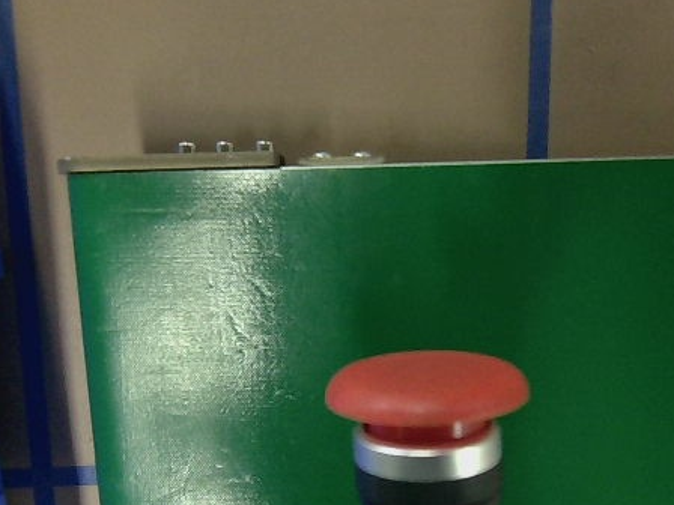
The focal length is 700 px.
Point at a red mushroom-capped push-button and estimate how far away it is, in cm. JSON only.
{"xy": [411, 397], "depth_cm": 14.1}
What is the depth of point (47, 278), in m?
0.326
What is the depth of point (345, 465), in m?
0.275
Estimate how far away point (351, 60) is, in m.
0.316
